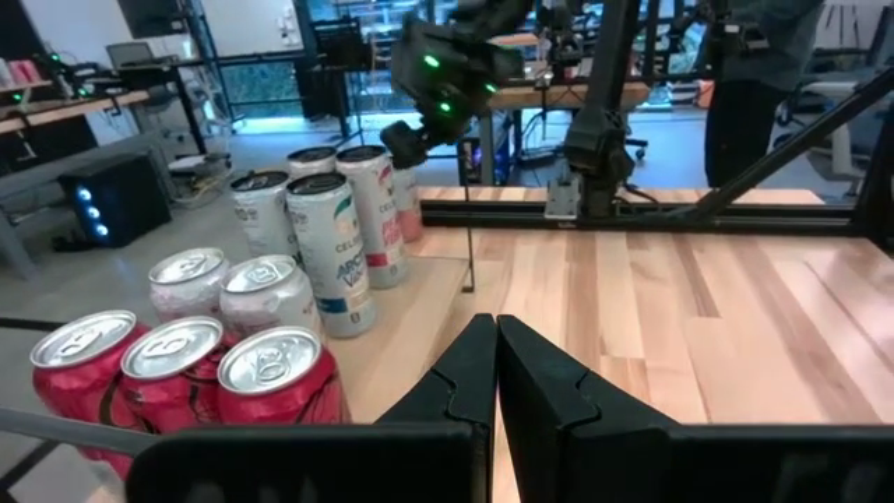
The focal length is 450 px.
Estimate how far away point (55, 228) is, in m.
3.05
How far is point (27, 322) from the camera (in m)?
2.20
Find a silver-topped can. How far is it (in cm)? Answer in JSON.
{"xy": [321, 200], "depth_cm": 39.1}
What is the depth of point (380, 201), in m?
0.49
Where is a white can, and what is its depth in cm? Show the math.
Pixel: (361, 161)
Endpoints: (358, 147), (398, 283)
Span in the image = √((398 - 358)² + (283 - 147)²) = 142 px
Real span ≈ 16.1 cm
Distance = focal length · real span / span in the image = 450 · 16.1 / 142 = 51.0 cm
